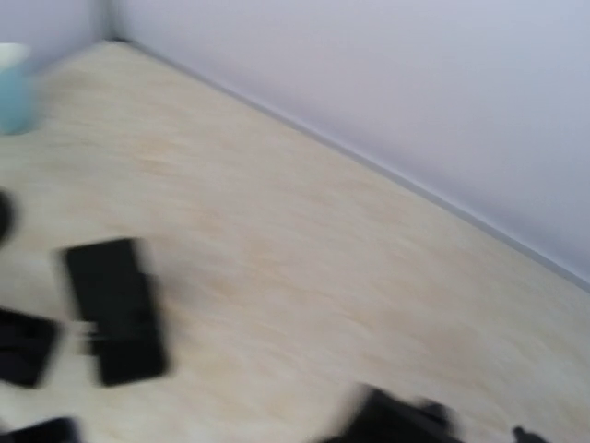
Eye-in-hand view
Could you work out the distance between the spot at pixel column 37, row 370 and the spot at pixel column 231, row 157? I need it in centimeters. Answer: about 35.3 centimeters
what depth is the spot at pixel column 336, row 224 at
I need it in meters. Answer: about 0.553 meters
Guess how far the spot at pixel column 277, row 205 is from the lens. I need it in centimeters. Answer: about 56.4 centimeters
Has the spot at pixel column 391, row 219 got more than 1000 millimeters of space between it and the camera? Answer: no
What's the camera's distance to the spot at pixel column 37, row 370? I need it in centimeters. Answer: about 38.6 centimeters
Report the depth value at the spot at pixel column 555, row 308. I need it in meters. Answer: about 0.496 meters
